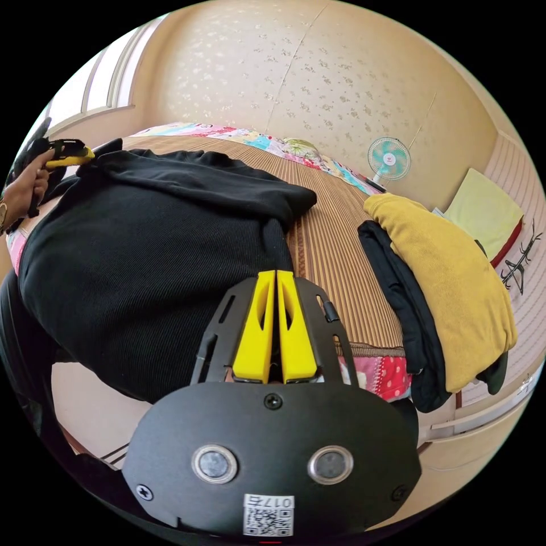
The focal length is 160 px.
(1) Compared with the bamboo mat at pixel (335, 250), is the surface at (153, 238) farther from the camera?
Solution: No.
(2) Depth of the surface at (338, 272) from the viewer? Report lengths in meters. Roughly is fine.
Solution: 0.29m.
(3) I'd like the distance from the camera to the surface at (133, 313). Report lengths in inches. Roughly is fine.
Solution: 5in.
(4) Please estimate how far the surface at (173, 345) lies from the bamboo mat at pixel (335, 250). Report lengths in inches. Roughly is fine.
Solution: 13in.
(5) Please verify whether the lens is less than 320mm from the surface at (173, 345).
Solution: Yes.
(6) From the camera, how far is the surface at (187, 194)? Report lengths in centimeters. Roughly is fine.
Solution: 27cm.
